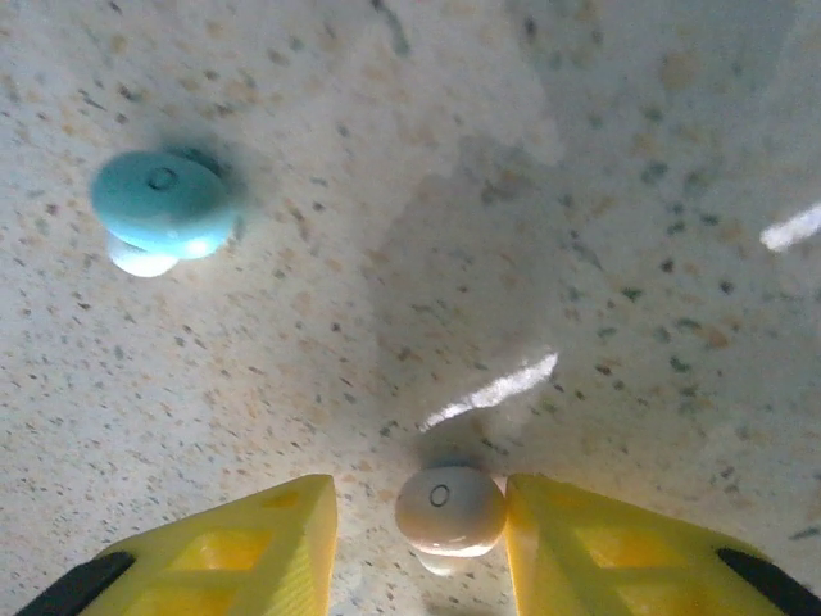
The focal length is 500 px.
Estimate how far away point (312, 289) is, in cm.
8.7
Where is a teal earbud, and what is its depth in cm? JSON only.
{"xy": [163, 208], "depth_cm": 7.4}
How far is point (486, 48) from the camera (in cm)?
6.1
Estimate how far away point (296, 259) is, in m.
0.085
